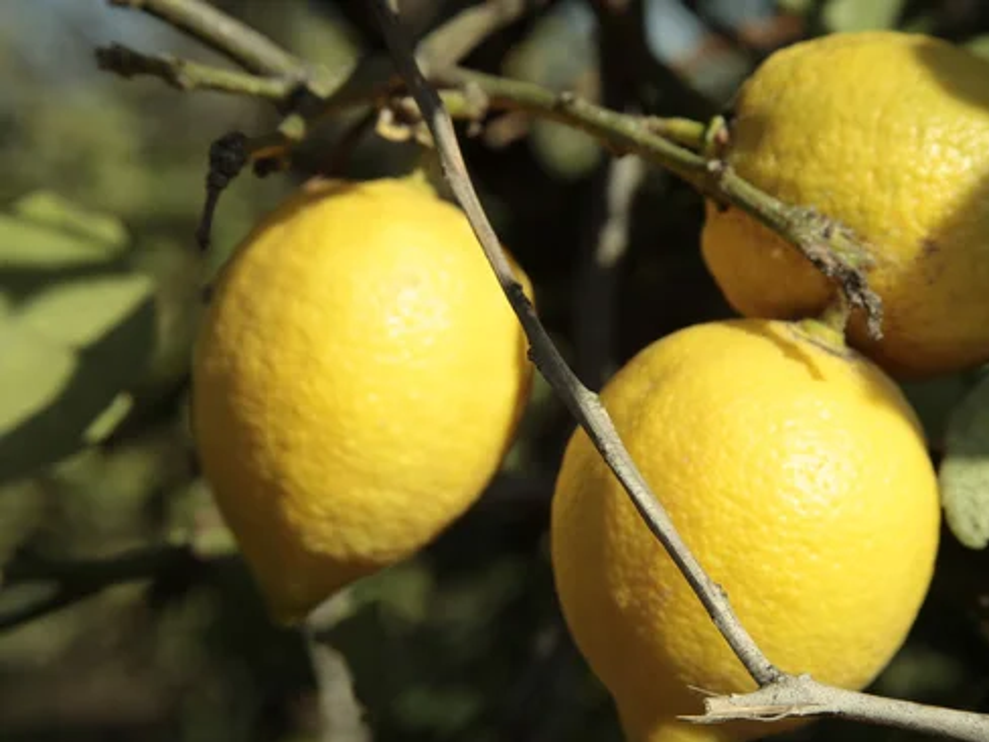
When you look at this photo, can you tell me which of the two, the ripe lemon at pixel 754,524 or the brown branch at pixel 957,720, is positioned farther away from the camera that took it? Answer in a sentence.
Of the ripe lemon at pixel 754,524 and the brown branch at pixel 957,720, the more distant from the viewpoint is the ripe lemon.
